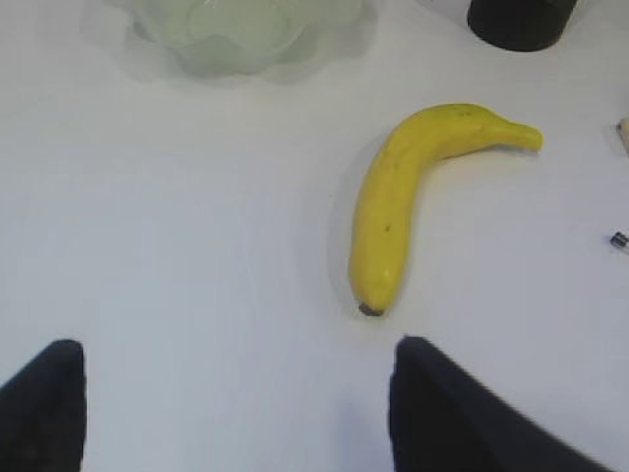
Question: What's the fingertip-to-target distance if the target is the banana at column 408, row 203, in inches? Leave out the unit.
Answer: 11.8

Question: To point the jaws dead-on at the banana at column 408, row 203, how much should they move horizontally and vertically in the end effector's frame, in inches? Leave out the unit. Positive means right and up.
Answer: [4.3, -2.5]

